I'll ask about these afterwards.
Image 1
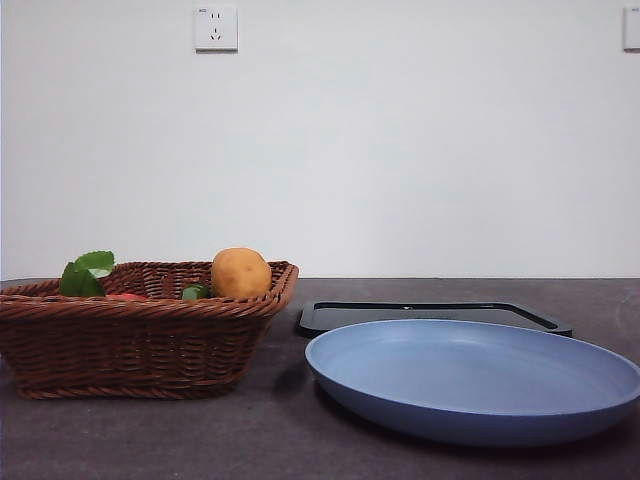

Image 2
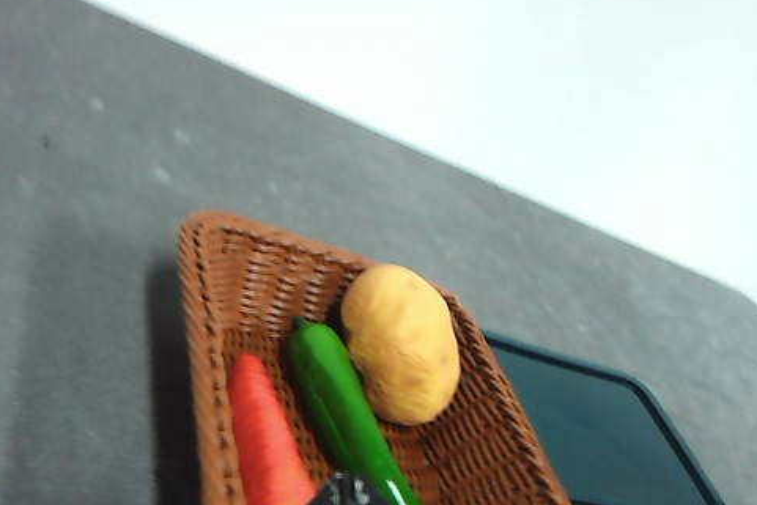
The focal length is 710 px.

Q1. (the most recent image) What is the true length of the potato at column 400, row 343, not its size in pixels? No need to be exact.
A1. 92 millimetres

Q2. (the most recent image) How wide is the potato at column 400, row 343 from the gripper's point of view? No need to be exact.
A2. 60 millimetres

